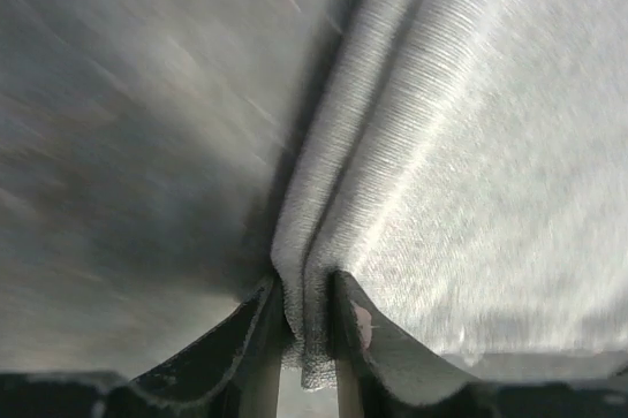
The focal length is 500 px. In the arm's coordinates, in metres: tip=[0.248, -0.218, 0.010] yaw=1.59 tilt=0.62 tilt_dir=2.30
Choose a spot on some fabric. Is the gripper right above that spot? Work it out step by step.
Fabric: pixel (559, 81)
Going straight down, the gripper lands at: (304, 283)
Error right in the picture ≈ 0.099 m
Error up in the picture ≈ 0.049 m
Picture right, in the arm's axes = (cos(yaw), sin(yaw)) = (cos(1.59), sin(1.59)) = (-0.019, 1.000)
Picture up, in the arm's axes = (-sin(yaw), cos(yaw)) = (-1.000, -0.019)
Move = error right × picture right + error up × picture up = 0.099 × (-0.019, 1.000) + 0.049 × (-1.000, -0.019) = (-0.051, 0.098) m
Goal = tip + move = (0.248, -0.218) + (-0.051, 0.098) = (0.197, -0.120) m
Length of the move = √((-0.051)² + 0.098²) = 0.110 m
Lined up (within 0.02 m)? 0.110 ≥ 0.02, so no
